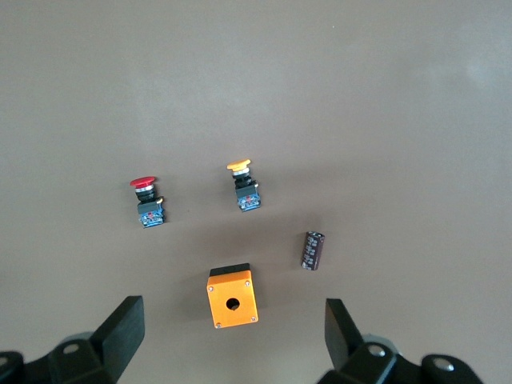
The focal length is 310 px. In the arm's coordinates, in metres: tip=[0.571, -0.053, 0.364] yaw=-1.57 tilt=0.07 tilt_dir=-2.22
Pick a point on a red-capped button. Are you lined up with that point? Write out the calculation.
Red-capped button: pixel (145, 182)
Where the gripper would land: (238, 197)
Error right in the picture ~ -0.146 m
Error up in the picture ~ 0.028 m
Picture right, in the arm's axes = (cos(yaw), sin(yaw)) = (cos(-1.57), sin(-1.57)) = (0.001, -1.000)
Picture up, in the arm's axes = (-sin(yaw), cos(yaw)) = (1.000, 0.001)
Move = error right * picture right + error up * picture up = -0.146 * (0.001, -1.000) + 0.028 * (1.000, 0.001) = (0.028, 0.146) m
New position = tip + move = (0.571, -0.053) + (0.028, 0.146) = (0.599, 0.093) m
Length of the move = sqrt(0.028**2 + 0.146**2) = 0.149 m
Lined up (within 0.02 m)? 0.149 >= 0.02, so no
